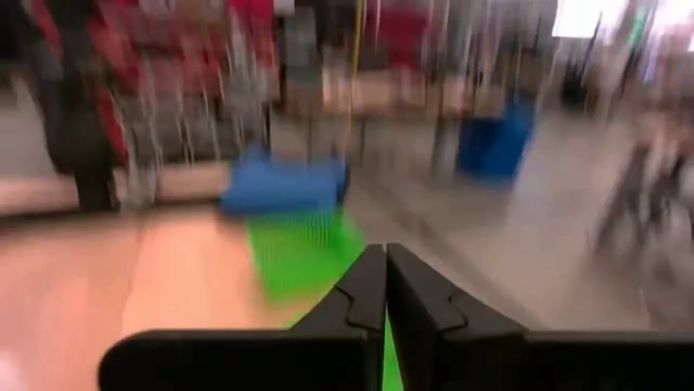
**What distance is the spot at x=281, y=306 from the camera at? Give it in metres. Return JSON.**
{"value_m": 0.460}

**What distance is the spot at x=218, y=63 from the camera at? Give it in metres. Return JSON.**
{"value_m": 2.025}

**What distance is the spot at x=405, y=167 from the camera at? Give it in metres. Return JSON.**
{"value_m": 3.512}

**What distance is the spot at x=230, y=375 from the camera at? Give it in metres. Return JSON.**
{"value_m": 0.035}

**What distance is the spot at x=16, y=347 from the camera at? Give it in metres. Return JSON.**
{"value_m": 0.373}

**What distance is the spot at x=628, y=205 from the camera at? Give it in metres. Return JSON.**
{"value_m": 2.229}

